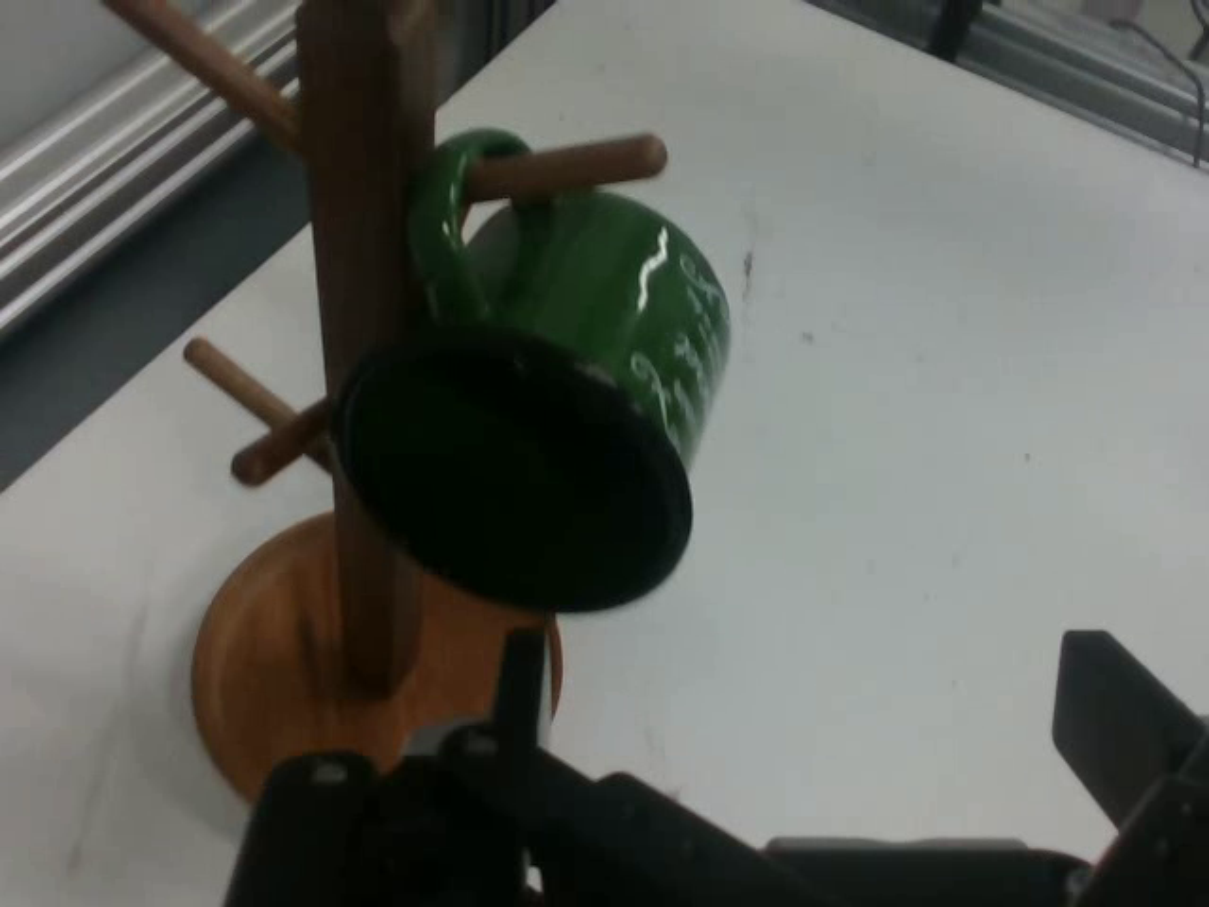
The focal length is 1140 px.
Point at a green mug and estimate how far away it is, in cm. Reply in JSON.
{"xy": [518, 443], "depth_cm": 28.4}
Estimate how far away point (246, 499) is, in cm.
53.6
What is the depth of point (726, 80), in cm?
78.7
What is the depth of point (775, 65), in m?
0.81
